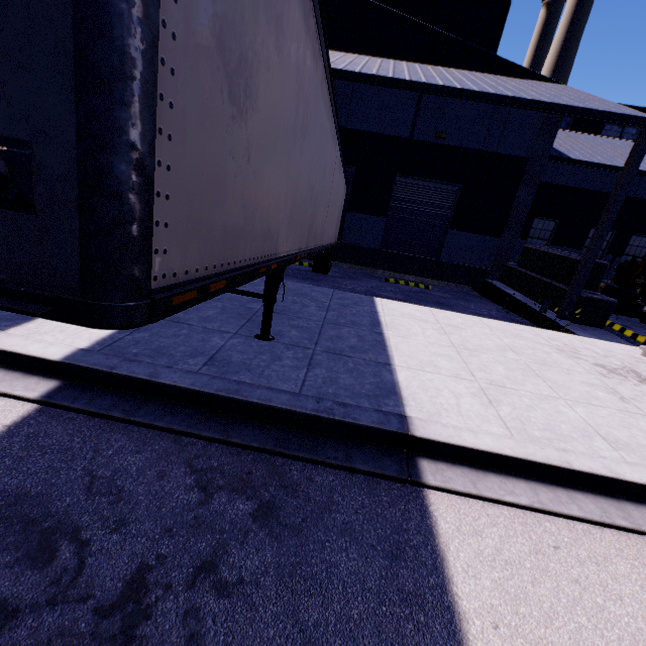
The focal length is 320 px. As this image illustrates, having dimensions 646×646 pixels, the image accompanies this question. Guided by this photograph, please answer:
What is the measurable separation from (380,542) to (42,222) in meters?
2.91

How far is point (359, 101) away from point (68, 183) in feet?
53.0

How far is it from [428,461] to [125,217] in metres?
3.37

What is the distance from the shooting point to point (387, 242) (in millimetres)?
16297

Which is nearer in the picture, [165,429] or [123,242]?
[123,242]

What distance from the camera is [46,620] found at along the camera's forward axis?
71.1 inches

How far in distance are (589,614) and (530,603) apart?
1.41ft

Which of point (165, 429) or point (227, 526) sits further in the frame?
point (165, 429)

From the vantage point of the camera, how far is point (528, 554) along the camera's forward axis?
265cm

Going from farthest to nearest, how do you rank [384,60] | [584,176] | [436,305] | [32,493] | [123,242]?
[584,176]
[384,60]
[436,305]
[32,493]
[123,242]

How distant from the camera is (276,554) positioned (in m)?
2.33

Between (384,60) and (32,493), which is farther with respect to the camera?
(384,60)

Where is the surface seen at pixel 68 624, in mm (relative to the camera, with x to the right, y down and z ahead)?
(-1423, 1683, 1804)

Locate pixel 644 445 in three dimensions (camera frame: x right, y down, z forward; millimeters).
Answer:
(3946, 1505, 3965)

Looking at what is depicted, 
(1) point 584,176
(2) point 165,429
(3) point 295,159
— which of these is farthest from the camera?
(1) point 584,176

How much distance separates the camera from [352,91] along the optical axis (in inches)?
555

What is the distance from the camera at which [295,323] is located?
5.80 m

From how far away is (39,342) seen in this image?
3.84 metres

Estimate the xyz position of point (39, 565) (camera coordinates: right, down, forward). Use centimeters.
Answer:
(-178, 153, 204)

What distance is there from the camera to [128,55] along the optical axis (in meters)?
1.10

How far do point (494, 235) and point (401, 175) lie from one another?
530 centimetres

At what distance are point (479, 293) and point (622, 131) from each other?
16464 mm

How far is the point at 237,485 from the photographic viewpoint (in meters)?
2.81
